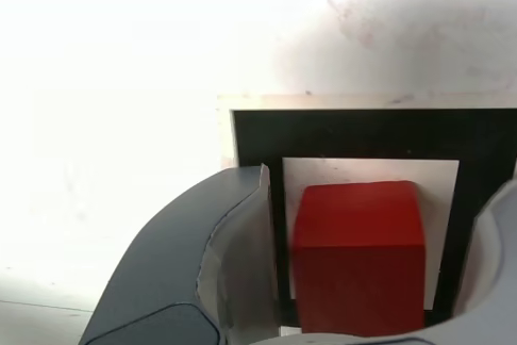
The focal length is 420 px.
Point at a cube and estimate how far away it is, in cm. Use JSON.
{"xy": [357, 258], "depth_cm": 12.3}
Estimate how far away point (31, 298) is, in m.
0.228
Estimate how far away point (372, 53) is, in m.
0.130
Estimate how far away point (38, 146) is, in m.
0.173
